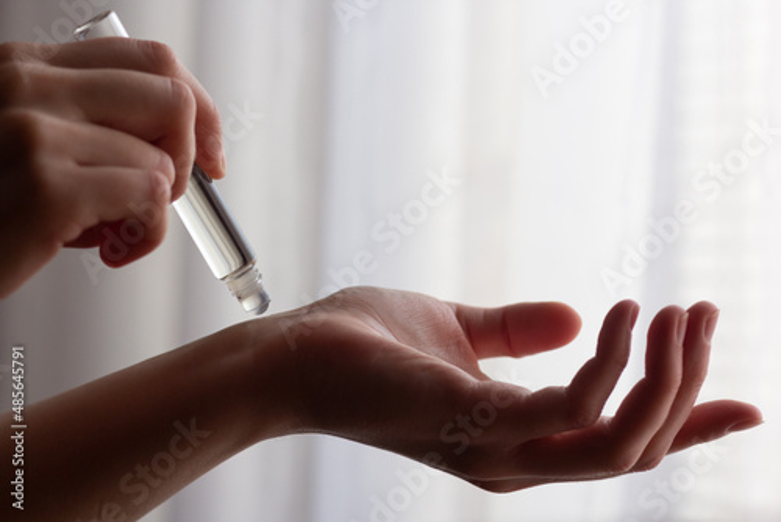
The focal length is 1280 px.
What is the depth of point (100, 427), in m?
0.44
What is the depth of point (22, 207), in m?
0.33
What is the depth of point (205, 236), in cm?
45.6
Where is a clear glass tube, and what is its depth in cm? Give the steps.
Location: (203, 211)
Edge pixels: (97, 17), (263, 311)
Size in the image = sqrt((263 - 97)^2 + (311 - 17)^2) = 338 px
Actual size ≈ 12.0 cm
Distance = focal length * actual size / size in the image = 1280 * 12.0 / 338 = 45.4 cm
